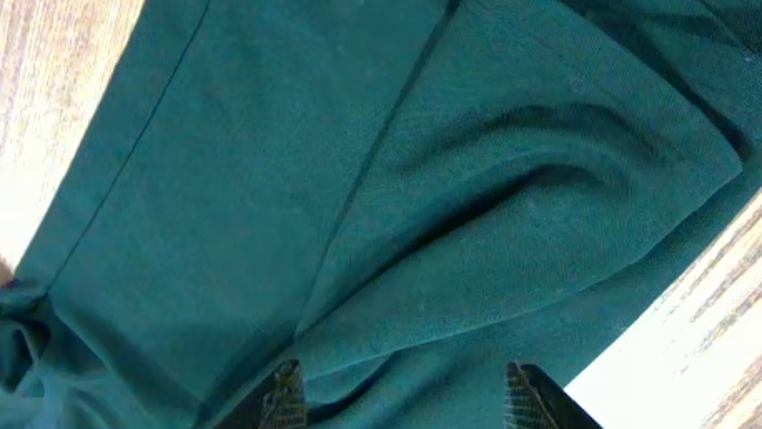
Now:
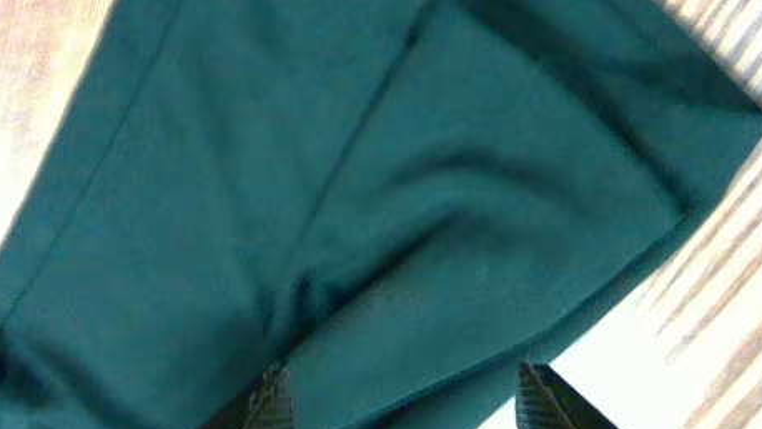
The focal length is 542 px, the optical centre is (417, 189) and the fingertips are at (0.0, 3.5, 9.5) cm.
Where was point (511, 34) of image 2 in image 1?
out of view
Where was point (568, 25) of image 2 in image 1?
out of view
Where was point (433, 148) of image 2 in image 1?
[481, 109]
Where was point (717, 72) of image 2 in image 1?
out of view
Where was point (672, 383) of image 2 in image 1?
[708, 367]
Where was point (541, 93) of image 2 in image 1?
[590, 48]
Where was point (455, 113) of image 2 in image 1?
[501, 73]
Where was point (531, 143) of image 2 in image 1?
[583, 97]
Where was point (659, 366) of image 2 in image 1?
[694, 351]
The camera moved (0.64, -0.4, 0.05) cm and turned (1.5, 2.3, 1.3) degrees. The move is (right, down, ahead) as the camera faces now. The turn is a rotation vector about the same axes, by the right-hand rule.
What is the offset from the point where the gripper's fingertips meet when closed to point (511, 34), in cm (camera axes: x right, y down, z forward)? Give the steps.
Match in image 1: out of view, so can't triangulate
Estimated depth ≈ 20.3 cm
Right of the camera = (x − centre x) × depth / focal length = (511 − 417) × 20.3 / 542 = 3.5 cm
Down from the camera = (y − centre y) × depth / focal length = (34 − 189) × 20.3 / 542 = -5.8 cm
From the fingertips = (right, down, depth) − fingertips = (3.5, -5.8, 20.3) − (0.0, 3.5, 9.5) = (3.5, -9.3, 10.8) cm
If I closed now, would that point be between the fingertips? no
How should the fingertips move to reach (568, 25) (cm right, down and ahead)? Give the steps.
Match in image 1: out of view, so can't triangulate
Estimated depth ≈ 19.6 cm
Right of the camera = (x − centre x) × depth / focal length = (568 − 417) × 19.6 / 542 = 5.5 cm
Down from the camera = (y − centre y) × depth / focal length = (25 − 189) × 19.6 / 542 = -5.9 cm
From the fingertips = (right, down, depth) − fingertips = (5.5, -5.9, 19.6) − (0.0, 3.5, 9.5) = (5.5, -9.4, 10.1) cm
If I closed now, would that point be between the fingertips? no
